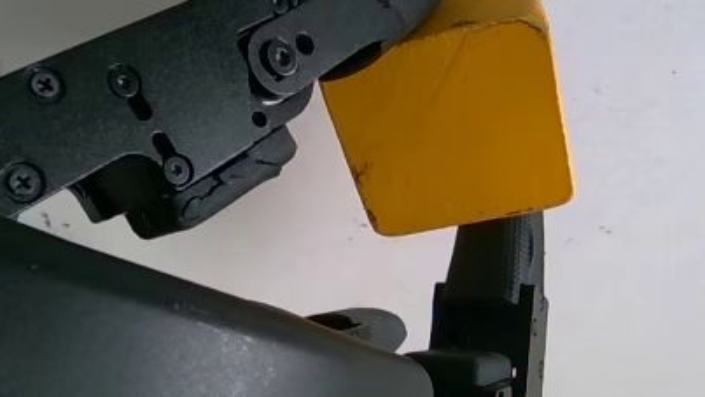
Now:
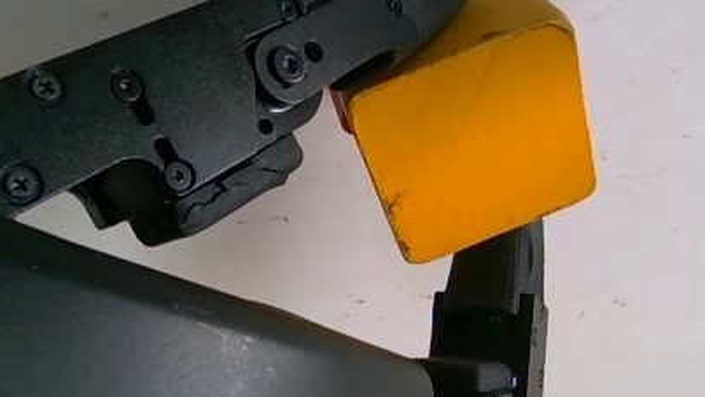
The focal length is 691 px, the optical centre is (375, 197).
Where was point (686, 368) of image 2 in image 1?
[664, 292]
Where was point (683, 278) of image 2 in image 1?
[665, 208]
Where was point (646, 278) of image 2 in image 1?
[631, 207]
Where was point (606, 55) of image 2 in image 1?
out of view
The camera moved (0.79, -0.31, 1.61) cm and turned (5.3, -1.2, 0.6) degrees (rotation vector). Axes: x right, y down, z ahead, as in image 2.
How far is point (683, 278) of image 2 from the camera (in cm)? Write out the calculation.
Match in image 1: (665, 208)
Lens distortion: small
With the camera's turn undone = (665, 208) rotated by (-5.3, 1.2, -0.6) degrees = (684, 269)
Parallax in y = 269 − 278 = -9 px, too small to triangulate
Depth ≈ 31.9 cm
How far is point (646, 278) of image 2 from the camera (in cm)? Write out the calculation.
Match in image 1: (631, 207)
Lens distortion: small
With the camera's turn undone = (631, 207) rotated by (-5.3, 1.2, -0.6) degrees = (649, 269)
Parallax in y = 269 − 278 = -9 px, too small to triangulate
Depth ≈ 31.5 cm
